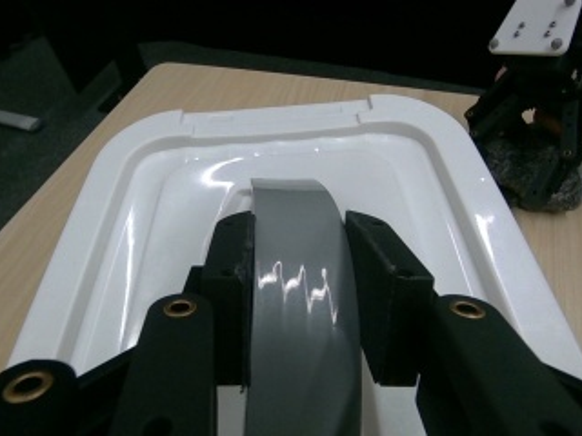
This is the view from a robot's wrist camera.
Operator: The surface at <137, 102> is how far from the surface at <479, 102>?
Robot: 44 cm
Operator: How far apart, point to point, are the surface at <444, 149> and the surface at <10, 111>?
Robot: My estimate is 218 cm.
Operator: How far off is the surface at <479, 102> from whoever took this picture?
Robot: Its depth is about 37 cm.
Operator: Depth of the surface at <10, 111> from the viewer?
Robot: The depth is 177 cm.
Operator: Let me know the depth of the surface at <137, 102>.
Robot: It's 56 cm away.
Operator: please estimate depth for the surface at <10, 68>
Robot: Maybe 204 cm.
